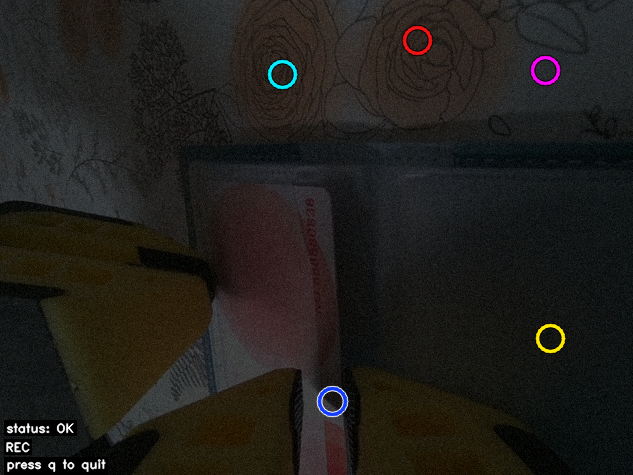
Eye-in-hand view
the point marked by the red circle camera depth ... 7 centimeters.
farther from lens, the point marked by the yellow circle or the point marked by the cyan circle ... The point marked by the cyan circle.
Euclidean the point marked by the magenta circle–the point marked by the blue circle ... 8 centimeters.
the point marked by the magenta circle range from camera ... 6 centimeters.
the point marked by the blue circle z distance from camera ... 9 centimeters.
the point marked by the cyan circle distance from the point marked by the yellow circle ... 8 centimeters.
